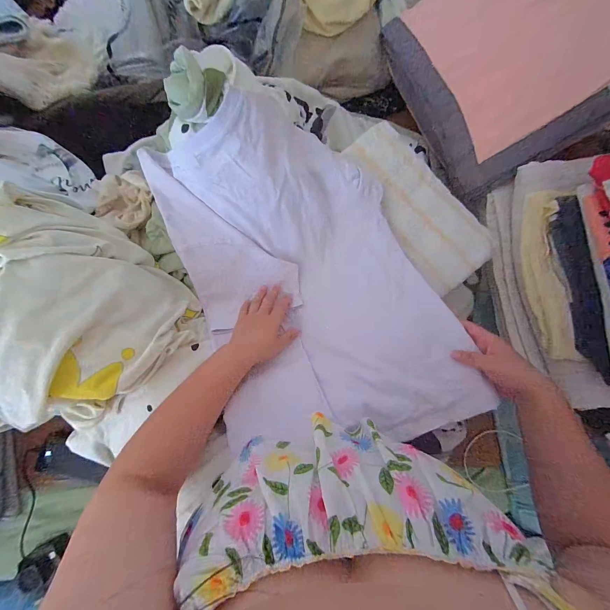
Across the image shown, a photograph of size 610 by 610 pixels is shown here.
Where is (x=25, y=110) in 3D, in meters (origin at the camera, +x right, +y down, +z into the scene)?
(-0.551, -0.384, 0.535)

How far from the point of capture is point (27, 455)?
1.817 ft

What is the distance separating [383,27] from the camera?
0.605 m

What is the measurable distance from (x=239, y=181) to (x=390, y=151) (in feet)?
0.983

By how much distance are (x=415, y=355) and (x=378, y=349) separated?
0.183 ft

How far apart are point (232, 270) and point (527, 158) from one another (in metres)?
0.616

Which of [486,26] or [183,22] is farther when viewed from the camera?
[486,26]

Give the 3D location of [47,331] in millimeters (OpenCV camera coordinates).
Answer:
(-315, 33, 333)

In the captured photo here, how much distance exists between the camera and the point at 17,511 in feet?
1.792

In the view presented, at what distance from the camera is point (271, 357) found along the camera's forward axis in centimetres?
44.1

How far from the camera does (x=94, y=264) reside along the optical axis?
1.265 ft

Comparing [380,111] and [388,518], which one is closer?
[388,518]

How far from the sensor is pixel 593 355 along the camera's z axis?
1.456ft

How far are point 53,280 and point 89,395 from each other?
15.7 centimetres

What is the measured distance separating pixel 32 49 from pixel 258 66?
1.562 feet

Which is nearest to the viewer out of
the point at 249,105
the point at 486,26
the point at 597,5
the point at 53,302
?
the point at 53,302

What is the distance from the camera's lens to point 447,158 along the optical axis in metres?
0.613

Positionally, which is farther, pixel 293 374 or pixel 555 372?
pixel 555 372

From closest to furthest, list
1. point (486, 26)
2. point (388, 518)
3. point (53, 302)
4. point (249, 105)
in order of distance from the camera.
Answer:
point (388, 518) → point (53, 302) → point (249, 105) → point (486, 26)

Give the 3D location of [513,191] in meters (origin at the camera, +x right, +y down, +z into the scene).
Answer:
(0.400, -0.218, 0.522)

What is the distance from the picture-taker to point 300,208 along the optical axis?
18.67 inches

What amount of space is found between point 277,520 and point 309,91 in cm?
73.9

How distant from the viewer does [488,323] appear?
604 millimetres
